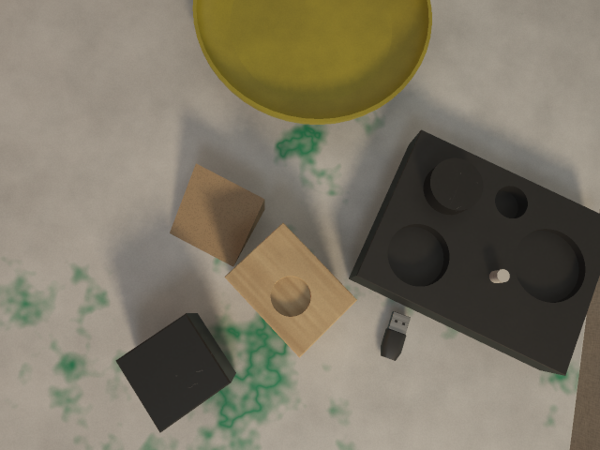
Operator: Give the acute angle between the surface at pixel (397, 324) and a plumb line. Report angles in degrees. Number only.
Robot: 89
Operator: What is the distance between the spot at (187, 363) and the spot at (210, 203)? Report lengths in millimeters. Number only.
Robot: 101
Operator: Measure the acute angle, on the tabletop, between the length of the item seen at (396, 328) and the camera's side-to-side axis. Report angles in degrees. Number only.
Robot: 71
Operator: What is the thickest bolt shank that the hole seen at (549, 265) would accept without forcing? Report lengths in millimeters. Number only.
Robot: 48
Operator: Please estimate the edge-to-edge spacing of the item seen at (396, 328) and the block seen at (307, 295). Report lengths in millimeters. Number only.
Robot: 33
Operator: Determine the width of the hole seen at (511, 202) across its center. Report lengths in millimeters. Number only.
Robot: 22
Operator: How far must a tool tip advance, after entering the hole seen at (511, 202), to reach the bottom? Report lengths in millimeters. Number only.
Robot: 13
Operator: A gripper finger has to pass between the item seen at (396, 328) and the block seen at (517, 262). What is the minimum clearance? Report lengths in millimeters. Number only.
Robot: 6
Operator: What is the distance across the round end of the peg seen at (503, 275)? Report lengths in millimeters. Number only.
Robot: 8
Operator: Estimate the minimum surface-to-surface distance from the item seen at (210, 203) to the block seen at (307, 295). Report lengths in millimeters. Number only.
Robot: 7
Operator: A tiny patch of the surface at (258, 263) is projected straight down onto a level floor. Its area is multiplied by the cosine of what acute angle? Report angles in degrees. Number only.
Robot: 0
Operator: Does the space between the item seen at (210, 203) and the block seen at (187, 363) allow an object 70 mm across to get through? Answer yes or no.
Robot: No
